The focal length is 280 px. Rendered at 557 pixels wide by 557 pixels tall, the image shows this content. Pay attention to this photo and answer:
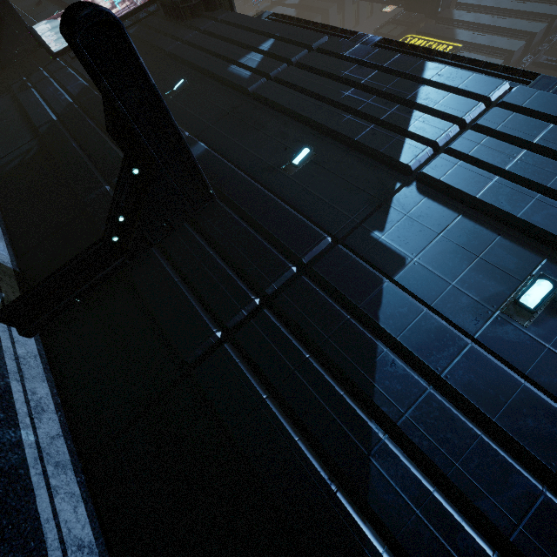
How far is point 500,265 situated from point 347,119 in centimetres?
496

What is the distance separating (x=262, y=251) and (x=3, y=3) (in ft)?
65.9

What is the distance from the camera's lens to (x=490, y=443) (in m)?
3.54

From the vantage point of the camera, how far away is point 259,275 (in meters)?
5.43

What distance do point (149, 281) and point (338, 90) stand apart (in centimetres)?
723

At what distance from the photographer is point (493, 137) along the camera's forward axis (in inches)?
238

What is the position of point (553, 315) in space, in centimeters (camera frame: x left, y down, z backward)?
(-422, 57, -427)

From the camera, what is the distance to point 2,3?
44.7ft

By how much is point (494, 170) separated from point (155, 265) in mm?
7286

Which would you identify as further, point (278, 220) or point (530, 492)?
point (278, 220)

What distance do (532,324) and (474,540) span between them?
302 centimetres

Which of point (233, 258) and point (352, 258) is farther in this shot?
point (233, 258)

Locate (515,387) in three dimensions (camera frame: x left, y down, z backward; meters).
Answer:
(-3.20, 1.47, -3.76)

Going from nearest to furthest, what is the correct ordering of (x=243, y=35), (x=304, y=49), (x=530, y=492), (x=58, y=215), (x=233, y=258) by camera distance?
(x=530, y=492), (x=233, y=258), (x=58, y=215), (x=304, y=49), (x=243, y=35)

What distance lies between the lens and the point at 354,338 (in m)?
4.50

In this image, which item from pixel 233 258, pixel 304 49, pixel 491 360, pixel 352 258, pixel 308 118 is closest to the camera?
pixel 491 360

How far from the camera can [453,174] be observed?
5645mm

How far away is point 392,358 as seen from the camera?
4242 millimetres

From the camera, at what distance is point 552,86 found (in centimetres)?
685

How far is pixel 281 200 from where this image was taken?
673 cm

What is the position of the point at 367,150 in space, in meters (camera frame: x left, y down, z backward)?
(-2.10, -3.02, -6.56)

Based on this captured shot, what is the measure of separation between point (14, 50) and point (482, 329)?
78.1ft

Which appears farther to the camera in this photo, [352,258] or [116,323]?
[116,323]
